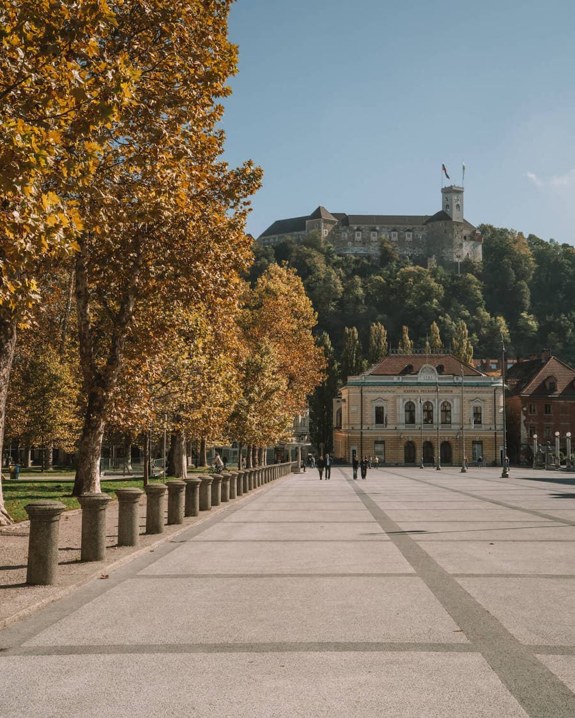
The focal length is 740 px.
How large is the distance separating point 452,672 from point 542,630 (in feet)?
5.45

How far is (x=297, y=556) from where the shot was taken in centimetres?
1152

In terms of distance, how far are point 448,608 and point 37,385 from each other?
4084cm

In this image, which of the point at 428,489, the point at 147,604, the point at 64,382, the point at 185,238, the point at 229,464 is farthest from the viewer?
the point at 229,464

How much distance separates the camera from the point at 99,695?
5031 mm

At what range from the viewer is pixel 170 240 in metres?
19.5

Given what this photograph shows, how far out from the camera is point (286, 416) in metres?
48.7

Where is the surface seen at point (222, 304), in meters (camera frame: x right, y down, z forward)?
(-1.84, -1.53, 20.80)

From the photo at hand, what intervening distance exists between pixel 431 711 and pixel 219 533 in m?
10.5

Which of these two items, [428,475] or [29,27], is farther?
[428,475]

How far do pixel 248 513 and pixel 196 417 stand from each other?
1056cm

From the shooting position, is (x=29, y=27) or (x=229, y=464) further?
(x=229, y=464)

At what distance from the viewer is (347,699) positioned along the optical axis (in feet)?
16.2

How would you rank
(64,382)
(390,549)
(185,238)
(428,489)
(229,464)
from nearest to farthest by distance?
(390,549)
(185,238)
(428,489)
(64,382)
(229,464)

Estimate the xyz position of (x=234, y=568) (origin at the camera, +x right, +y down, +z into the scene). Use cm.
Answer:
(-74, 293, 1032)

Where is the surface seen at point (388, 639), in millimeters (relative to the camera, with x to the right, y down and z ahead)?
(885, 2452, 6465)

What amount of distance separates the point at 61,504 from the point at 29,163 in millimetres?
4062

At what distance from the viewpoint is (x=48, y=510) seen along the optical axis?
8758 mm

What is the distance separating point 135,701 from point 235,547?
7825mm

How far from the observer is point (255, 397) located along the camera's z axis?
4412 centimetres

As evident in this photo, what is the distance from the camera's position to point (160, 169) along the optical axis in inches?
577

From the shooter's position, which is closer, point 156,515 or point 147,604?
point 147,604

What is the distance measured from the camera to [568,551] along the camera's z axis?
11.9 meters
